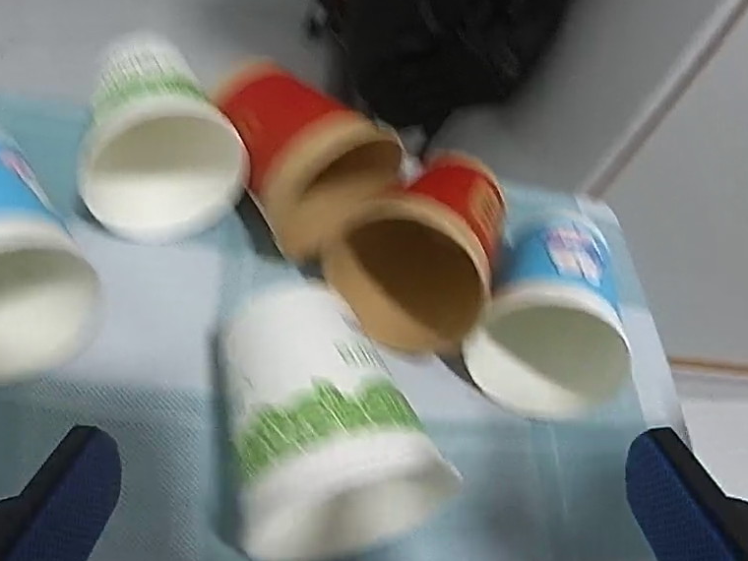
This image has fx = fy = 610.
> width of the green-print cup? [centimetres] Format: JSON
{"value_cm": 5.8}
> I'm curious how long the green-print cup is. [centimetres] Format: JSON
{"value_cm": 9.6}
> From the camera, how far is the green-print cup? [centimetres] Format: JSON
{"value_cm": 16.7}
